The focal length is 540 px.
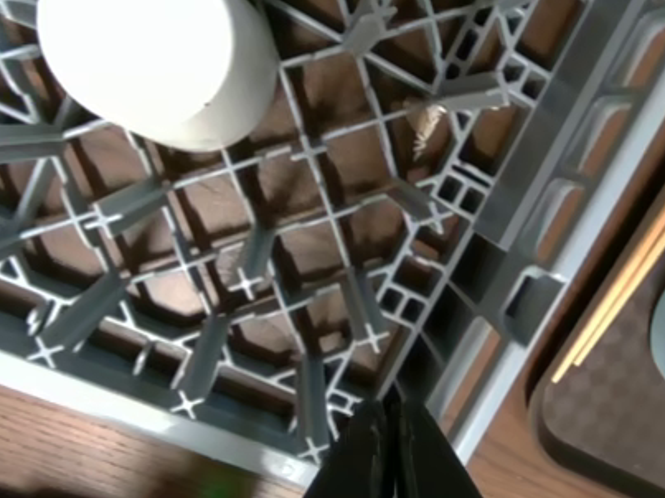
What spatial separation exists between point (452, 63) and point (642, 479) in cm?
30.6

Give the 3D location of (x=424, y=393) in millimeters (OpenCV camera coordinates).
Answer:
(48, 74, 271)

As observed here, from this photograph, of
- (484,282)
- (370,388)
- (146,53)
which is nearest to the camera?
(146,53)

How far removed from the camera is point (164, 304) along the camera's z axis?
0.303 meters

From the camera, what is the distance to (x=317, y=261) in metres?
0.301

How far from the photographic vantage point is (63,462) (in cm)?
32.1

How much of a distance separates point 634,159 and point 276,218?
177 millimetres

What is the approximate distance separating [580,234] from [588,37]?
0.381 ft

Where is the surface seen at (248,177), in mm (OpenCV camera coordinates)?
(-43, -38, 287)

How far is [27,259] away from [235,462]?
5.96 inches

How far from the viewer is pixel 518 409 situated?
12.94 inches

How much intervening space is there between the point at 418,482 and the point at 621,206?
0.289m

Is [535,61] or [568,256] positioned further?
[535,61]

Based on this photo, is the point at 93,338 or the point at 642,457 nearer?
the point at 93,338

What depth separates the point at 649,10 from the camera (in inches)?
8.51

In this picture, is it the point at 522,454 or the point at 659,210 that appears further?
the point at 522,454

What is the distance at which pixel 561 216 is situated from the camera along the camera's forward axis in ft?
0.832

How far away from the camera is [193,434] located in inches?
11.40

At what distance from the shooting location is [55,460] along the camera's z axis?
32.0cm

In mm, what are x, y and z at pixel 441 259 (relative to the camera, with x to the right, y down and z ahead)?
(62, 6, 298)

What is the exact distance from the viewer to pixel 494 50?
0.272 m

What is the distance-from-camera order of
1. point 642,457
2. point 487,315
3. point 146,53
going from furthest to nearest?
point 642,457 > point 487,315 > point 146,53

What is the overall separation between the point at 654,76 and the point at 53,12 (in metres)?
0.206
